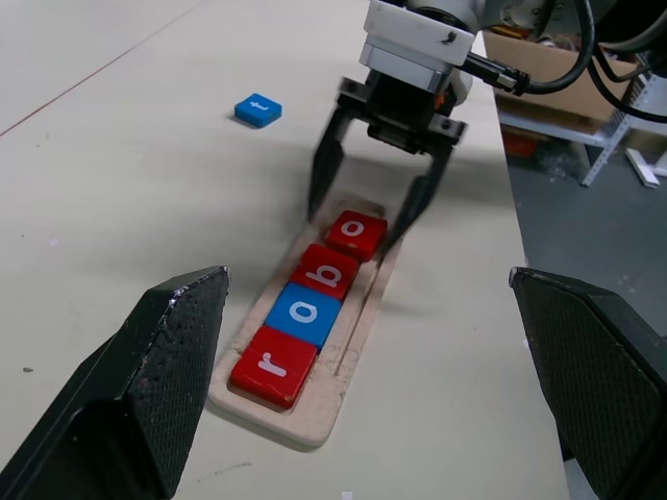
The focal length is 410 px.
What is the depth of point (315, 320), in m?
0.222
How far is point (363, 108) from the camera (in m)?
0.242
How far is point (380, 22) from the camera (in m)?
0.179
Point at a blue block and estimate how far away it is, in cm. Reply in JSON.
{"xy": [304, 313], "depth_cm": 22.4}
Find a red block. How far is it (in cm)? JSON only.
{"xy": [274, 365], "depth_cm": 20.0}
